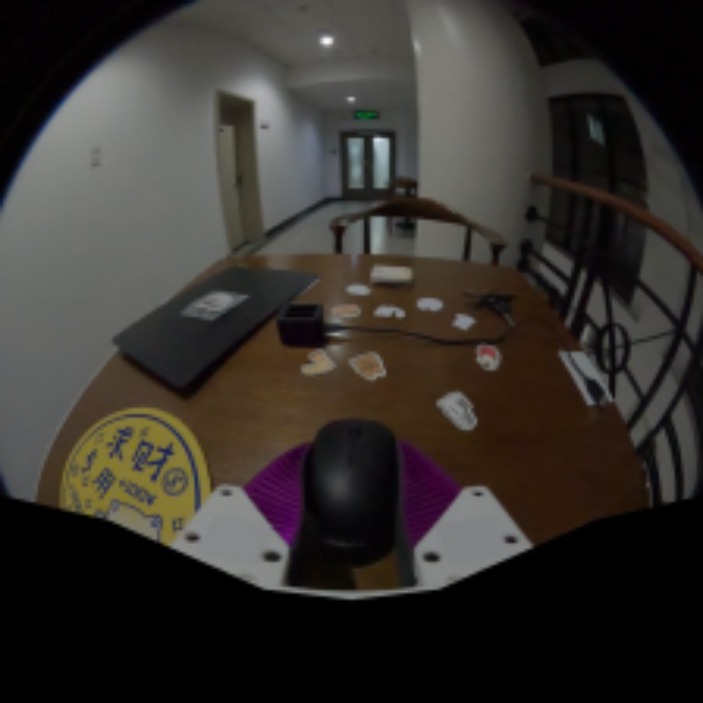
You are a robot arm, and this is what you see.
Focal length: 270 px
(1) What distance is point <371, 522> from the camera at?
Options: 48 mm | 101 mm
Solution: 101 mm
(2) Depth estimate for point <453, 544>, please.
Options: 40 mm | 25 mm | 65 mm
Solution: 65 mm
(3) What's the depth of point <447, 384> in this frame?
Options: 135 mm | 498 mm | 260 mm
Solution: 260 mm
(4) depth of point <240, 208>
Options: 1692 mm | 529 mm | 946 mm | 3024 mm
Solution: 3024 mm
